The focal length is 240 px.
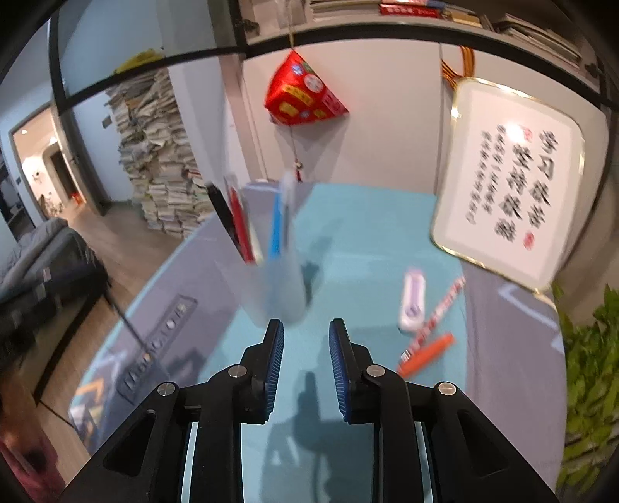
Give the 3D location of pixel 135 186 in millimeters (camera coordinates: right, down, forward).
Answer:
(-1138, -516, 1214)

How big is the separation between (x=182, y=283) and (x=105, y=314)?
4.019ft

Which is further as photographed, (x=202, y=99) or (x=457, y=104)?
(x=202, y=99)

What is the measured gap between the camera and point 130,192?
6.352 feet

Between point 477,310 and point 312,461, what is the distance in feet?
0.74

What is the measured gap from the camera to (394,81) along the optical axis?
0.40 m

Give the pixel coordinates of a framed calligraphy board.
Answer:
[511, 186]

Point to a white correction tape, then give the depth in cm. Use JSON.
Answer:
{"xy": [413, 306], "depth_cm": 21.8}

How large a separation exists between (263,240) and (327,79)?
19.21 inches

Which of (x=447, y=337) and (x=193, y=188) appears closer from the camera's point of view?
(x=447, y=337)

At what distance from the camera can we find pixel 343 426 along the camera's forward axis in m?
0.16

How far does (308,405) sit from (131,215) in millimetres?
2520

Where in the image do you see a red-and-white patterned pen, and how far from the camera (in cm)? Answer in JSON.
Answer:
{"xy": [443, 308], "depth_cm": 21.6}

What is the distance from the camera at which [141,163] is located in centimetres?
101.9

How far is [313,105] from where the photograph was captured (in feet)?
1.45

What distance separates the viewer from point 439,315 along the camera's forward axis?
0.21 m

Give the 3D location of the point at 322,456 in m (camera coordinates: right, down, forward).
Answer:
(0.012, 0.154, 0.146)

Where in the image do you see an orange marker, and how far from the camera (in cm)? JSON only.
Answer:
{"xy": [428, 353], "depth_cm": 18.5}

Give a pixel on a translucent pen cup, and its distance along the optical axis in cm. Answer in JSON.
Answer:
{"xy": [271, 298], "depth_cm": 20.9}

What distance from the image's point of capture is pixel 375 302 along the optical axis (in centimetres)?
24.7

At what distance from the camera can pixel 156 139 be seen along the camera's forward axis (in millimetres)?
851

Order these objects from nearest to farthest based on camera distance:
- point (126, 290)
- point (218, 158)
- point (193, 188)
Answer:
point (218, 158)
point (193, 188)
point (126, 290)
